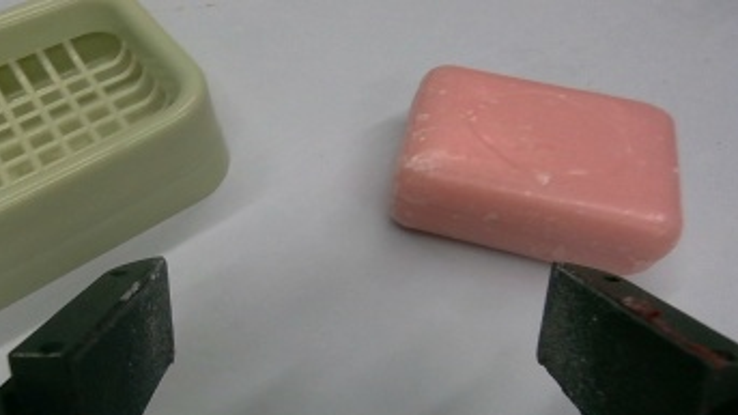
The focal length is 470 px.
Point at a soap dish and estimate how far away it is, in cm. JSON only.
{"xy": [16, 162], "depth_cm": 14.4}
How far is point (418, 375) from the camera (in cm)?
12.7
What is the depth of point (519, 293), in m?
0.14
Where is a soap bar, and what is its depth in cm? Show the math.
Pixel: (538, 166)
Edge pixels: (403, 145), (680, 197)
Apparent span = sqrt((680 - 403)**2 + (197 - 145)**2) = 282 px
Actual span ~ 7.4 cm
Depth = focal length * actual span / apparent span = 470 * 7.4 / 282 = 12.3 cm
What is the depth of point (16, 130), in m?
0.15
